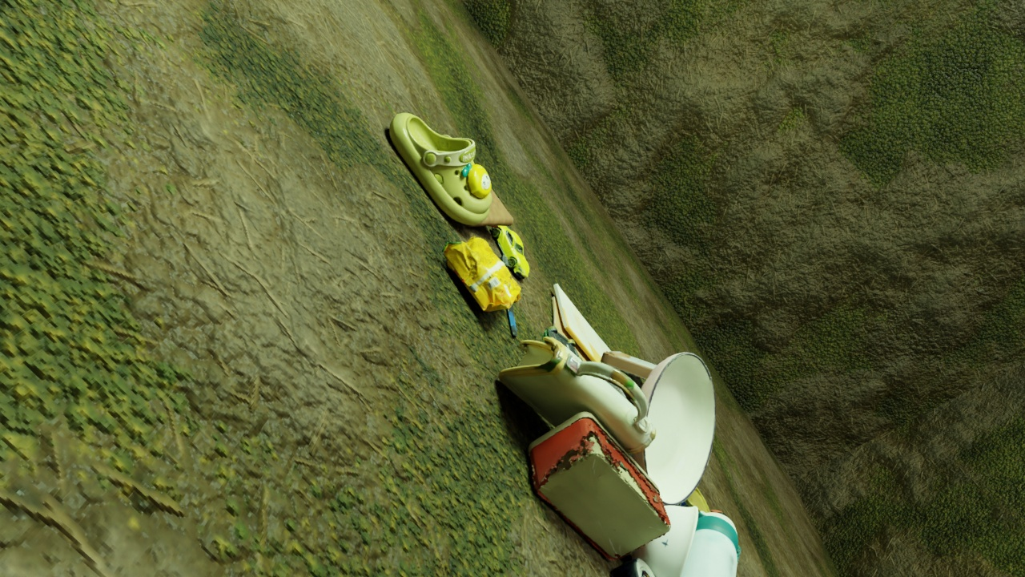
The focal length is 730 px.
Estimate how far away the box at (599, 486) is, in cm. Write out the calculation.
Endpoints: (545, 434), (647, 543)
True span ≈ 16.1 cm
Apparent span = √((647 − 545)² + (543 − 434)²) = 149 px
Depth = focal length × true span ÷ apparent span = 730 × 16.1 ÷ 149 = 78.9 cm
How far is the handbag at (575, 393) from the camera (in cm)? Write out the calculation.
Endpoints: (502, 370), (649, 444)
True span ≈ 18.1 cm
Apparent span = √((649 − 502)² + (444 − 370)²) = 165 px
Depth = focal length × true span ÷ apparent span = 730 × 18.1 ÷ 165 = 80.1 cm
